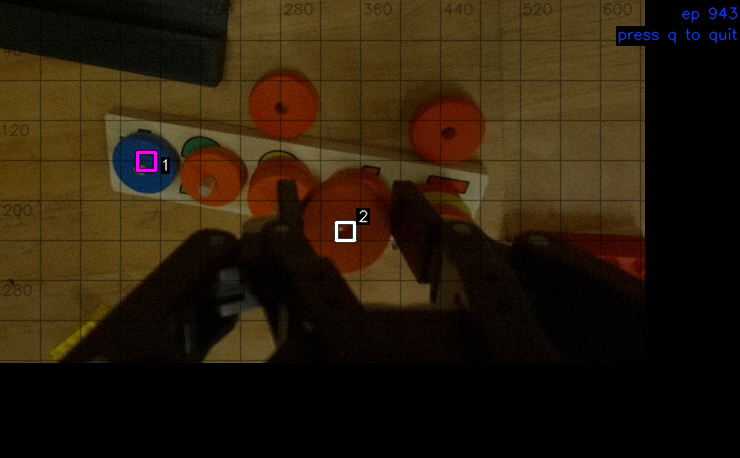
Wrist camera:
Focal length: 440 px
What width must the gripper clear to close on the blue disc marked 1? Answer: 3.8 centimetres
